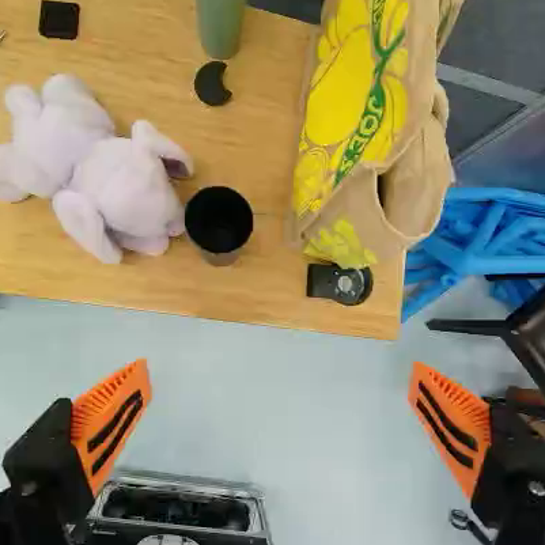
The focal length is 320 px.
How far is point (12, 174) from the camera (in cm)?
45.7
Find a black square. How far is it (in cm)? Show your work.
Location: (59, 16)
Opposite edges: (39, 18), (77, 21)
Size in pixels = √((77 − 39)² + (21 − 18)²) = 38 px
Real size ≈ 6.3 cm
Distance from the camera = focal length × real size / size in pixels = 320 × 6.3 / 38 = 53.1 cm
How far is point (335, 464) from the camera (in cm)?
129.1
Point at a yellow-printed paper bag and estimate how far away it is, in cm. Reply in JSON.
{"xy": [373, 176], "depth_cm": 30.0}
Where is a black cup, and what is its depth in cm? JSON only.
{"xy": [219, 218], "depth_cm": 52.7}
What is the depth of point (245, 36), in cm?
61.0
